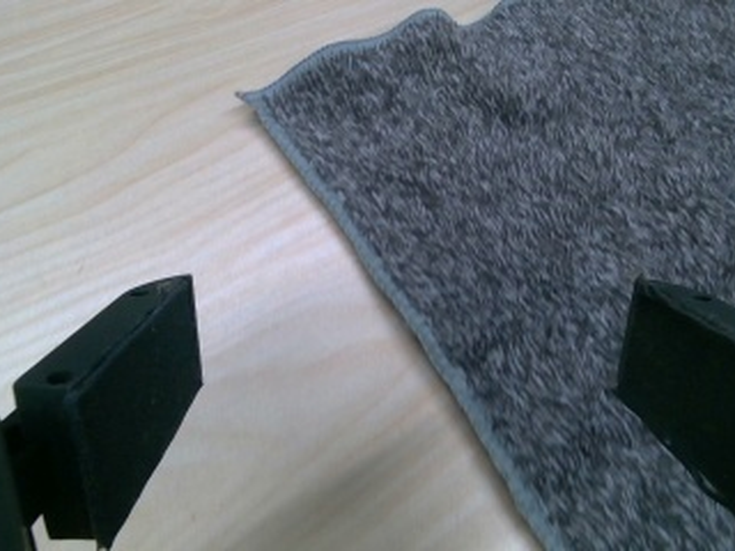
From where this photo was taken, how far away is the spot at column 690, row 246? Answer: 19.1 cm
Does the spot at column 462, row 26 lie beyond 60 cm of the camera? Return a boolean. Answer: false
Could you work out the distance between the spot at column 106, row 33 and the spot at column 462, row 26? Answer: 16.5 cm
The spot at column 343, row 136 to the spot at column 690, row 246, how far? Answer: 14.2 cm
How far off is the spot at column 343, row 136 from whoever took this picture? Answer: 20.4 cm
